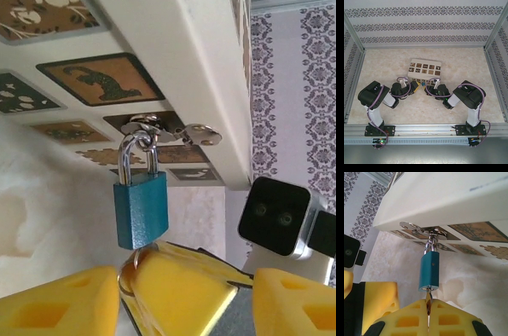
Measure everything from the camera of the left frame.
The horizontal and vertical correction to target the padlock @ (x=142, y=211) is 16 millimetres to the left and 1 millimetre up.
The remaining forward travel before the fingers are even with the padlock @ (x=142, y=211) is 34 millimetres.
